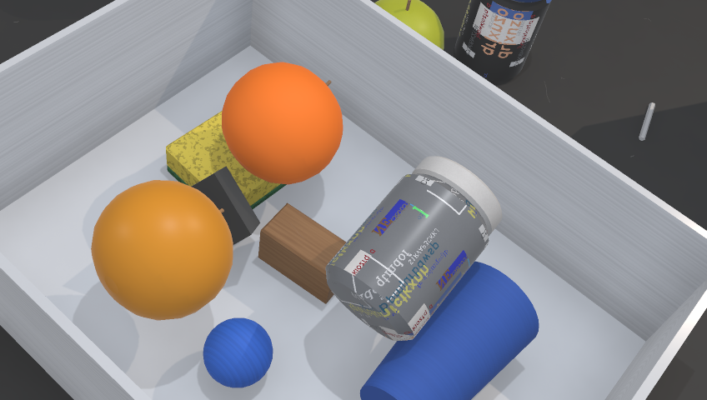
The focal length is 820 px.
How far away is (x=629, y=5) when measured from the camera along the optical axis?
0.80 metres

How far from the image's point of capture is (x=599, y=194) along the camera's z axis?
1.723 ft

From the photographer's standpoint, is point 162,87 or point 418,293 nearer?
point 418,293

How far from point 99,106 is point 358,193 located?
19.7cm

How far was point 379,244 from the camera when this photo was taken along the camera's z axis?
1.533 ft

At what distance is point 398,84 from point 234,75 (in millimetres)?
152

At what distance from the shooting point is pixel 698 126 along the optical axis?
71.5 cm

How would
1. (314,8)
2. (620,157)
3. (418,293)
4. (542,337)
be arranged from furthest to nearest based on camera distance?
(620,157), (314,8), (542,337), (418,293)

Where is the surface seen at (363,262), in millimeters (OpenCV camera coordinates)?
(6, 36, 463)

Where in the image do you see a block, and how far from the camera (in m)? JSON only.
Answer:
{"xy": [299, 250], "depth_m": 0.538}

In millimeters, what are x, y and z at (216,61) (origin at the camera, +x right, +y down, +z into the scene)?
(-111, -112, 666)

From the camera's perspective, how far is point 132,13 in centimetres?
54.8

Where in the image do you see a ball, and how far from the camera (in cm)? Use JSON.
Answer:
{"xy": [238, 352], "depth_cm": 48.7}

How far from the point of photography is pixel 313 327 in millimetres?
548

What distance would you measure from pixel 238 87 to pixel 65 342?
0.657 ft

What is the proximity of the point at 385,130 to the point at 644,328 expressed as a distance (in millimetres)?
237

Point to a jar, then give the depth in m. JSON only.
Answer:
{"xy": [414, 247], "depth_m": 0.465}

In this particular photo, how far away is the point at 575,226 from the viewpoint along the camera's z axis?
0.56 m

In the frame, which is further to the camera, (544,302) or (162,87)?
(162,87)

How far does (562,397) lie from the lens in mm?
544
